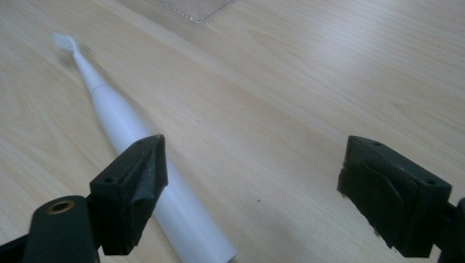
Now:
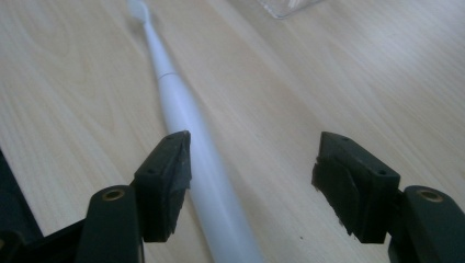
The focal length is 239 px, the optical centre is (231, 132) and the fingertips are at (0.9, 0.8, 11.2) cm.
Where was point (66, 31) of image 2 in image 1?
[1, 79]
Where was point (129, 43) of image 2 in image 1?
[64, 74]
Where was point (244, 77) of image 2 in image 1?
[177, 76]
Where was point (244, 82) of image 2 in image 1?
[178, 80]
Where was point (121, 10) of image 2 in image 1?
[52, 49]
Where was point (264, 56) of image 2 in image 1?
[193, 55]
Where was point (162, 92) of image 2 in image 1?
[97, 104]
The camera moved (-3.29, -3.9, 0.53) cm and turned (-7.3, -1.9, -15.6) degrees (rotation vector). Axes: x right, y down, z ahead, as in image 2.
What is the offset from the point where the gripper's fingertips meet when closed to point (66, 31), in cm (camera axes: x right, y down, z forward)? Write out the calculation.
Same point in image 1: (1, 79)
Lens distortion: small
Corrected for the turn = (1, 79) rotated by (7.3, 1.9, 15.6) degrees = (31, -13)
Shift in y = -13 − 31 = -44 px
Pixels from centre = -13 − 132 = -145 px
Depth = (focal length × move down − pixels from centre × move ahead) ÷ shift = (239 × (-3.9) − (-145) × 0.53) ÷ (-44) = (-932.1 − (-76.85)) ÷ (-44) = -855.25 ÷ (-44) = 19.4 cm
Right of the camera ≈ -13.6 cm
Down from the camera ≈ -8.3 cm
Offset = (right, down, depth) − fingertips = (-13.6, -8.3, 19.4) − (0.9, 0.8, 11.2) = (-14.5, -9.1, 8.2) cm
Between the fingers? no
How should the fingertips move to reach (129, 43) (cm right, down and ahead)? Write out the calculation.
Same point in image 1: (64, 74)
Lens distortion: small
Corrected for the turn = (64, 74) rotated by (7.3, 1.9, 15.6) degrees = (94, -1)
Shift in y = -1 − 43 = -44 px
Pixels from centre = -1 − 132 = -133 px
Depth = (focal length × move down − pixels from centre × move ahead) ÷ shift = (239 × (-3.9) − (-133) × 0.53) ÷ (-44) = (-932.1 − (-70.49)) ÷ (-44) = -861.61 ÷ (-44) = 19.6 cm
Right of the camera = (x − centre x) × depth ÷ focal length = (129 − 231) × 19.6 ÷ 239 = -8.4 cm
Down from the camera = (y − centre y) × depth ÷ focal length = (43 − 132) × 19.6 ÷ 239 = -7.3 cm
Offset = (right, down, depth) − fingertips = (-8.4, -7.3, 19.6) − (0.9, 0.8, 11.2) = (-9.3, -8.1, 8.4) cm
Between the fingers? no
